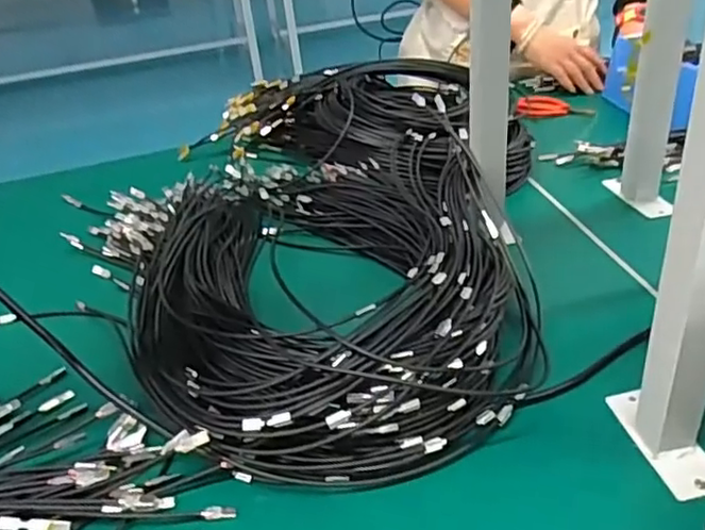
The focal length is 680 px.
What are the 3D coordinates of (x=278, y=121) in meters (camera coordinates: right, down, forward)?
(-0.111, -0.214, 1.022)

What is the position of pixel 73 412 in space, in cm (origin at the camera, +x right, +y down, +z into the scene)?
(-24.1, 12.8, 59.2)

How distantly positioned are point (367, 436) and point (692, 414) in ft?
0.735

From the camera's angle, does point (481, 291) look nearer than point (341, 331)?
No

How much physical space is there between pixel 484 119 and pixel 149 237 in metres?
0.404

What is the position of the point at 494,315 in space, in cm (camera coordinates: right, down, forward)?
(11.5, 4.1, 54.6)

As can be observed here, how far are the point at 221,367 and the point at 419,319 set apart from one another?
16.8cm

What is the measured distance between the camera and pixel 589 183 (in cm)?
83.7

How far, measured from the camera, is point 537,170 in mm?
870

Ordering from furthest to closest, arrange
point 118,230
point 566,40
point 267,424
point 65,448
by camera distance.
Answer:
point 566,40 → point 118,230 → point 65,448 → point 267,424

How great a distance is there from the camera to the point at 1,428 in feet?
1.885

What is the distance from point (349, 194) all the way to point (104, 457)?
381mm

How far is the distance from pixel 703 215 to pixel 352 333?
0.242 meters

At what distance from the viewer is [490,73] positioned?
65.9 cm

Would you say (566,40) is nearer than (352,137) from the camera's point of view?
No

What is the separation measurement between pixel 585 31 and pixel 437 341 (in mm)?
891

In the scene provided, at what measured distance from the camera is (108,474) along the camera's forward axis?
19.36 inches

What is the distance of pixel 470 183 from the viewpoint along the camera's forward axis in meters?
0.711

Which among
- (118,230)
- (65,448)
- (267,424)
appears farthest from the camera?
(118,230)

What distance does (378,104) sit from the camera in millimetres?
888

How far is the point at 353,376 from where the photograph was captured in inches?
18.46

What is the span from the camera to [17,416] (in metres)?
0.590

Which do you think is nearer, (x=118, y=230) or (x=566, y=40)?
(x=118, y=230)
